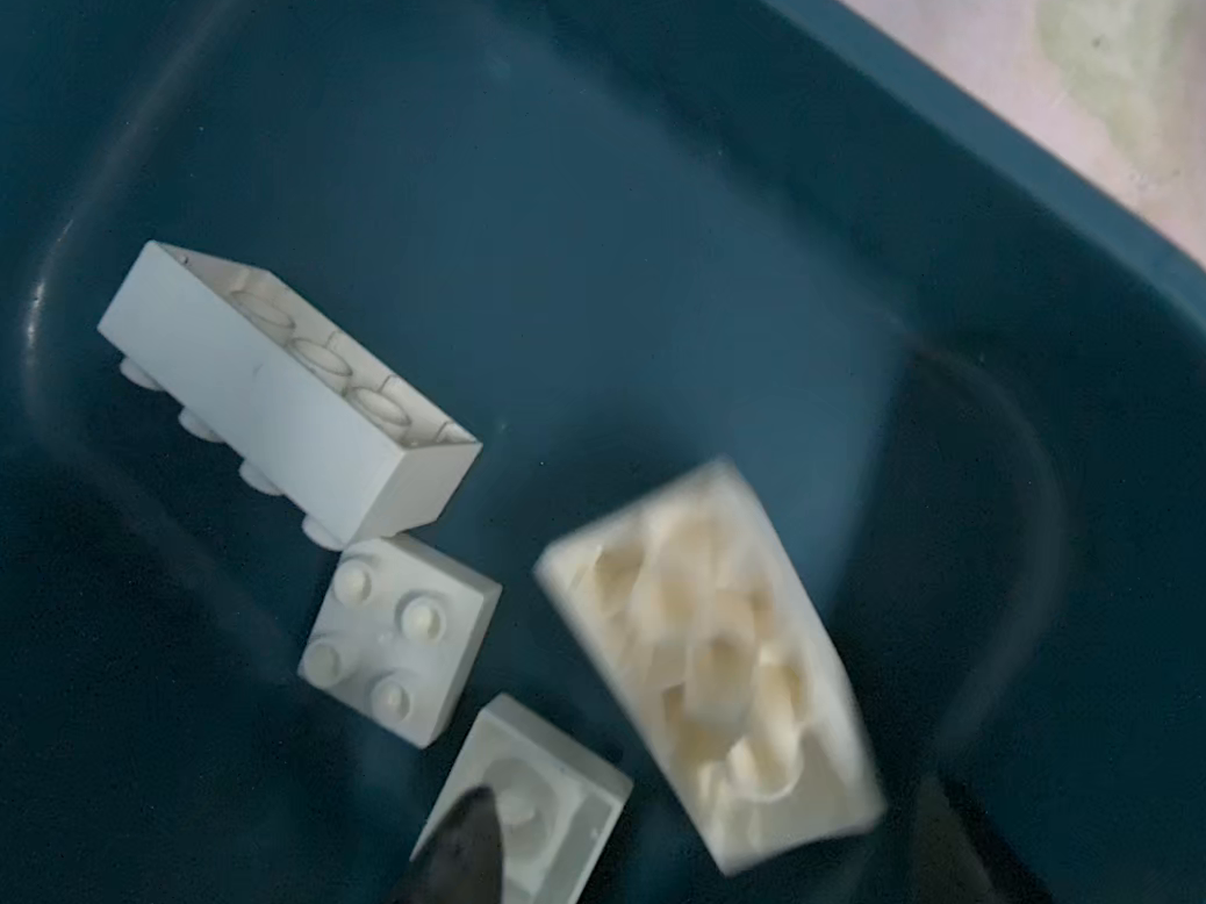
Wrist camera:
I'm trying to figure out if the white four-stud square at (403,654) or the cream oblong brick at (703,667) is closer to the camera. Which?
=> That would be the cream oblong brick.
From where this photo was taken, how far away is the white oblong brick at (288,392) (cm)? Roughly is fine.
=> About 15 centimeters from the camera.
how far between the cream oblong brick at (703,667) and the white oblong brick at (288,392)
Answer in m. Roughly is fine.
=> Looks like 0.09 meters.
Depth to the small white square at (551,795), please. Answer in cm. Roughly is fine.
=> That's 14 centimeters.
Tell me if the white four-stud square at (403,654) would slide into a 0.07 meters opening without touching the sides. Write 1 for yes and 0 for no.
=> 1
